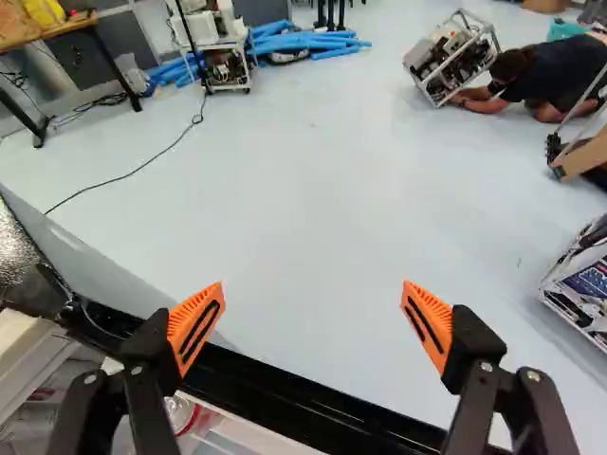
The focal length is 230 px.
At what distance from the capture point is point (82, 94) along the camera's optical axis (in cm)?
220.5

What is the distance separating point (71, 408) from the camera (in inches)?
3.38

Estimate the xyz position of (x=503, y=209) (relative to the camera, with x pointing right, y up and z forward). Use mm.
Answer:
(1149, 168, 1343)

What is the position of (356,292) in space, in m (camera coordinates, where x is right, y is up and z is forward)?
(0.203, -0.251, 1.039)

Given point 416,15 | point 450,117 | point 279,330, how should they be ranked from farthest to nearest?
point 416,15, point 450,117, point 279,330

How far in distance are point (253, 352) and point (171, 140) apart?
182.8 cm

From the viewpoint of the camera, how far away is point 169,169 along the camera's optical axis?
5.436 ft

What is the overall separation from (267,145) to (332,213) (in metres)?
0.855

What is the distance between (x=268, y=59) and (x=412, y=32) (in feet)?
6.841

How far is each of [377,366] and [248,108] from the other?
2.253 m

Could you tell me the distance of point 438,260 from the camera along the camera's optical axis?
1.145 m

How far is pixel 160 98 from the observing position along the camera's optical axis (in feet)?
7.500

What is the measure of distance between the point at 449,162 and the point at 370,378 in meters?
1.496

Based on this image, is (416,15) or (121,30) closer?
(121,30)

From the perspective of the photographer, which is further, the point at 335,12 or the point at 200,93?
the point at 335,12

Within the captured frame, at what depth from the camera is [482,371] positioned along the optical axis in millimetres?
104

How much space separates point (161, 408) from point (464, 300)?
121.7cm

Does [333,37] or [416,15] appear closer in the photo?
[333,37]

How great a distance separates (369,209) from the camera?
1350 millimetres

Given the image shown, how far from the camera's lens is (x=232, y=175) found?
1.584m

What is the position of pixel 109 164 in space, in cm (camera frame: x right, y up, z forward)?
(-156.3, 56.9, 172.4)

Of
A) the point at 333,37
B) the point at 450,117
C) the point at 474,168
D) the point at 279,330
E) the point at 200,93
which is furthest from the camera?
the point at 333,37

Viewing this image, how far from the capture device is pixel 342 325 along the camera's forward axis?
0.961 m
